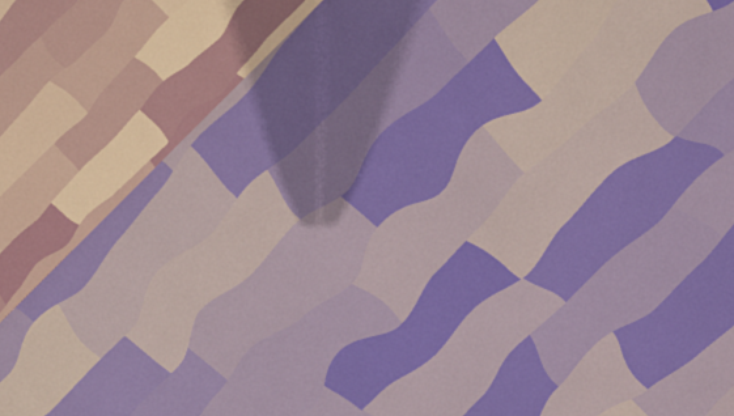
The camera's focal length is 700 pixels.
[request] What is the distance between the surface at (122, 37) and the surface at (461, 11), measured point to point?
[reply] About 8.0 cm
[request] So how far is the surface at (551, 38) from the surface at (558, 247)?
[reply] About 5.2 cm
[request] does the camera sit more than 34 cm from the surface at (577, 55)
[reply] No
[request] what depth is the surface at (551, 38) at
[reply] About 16.9 cm
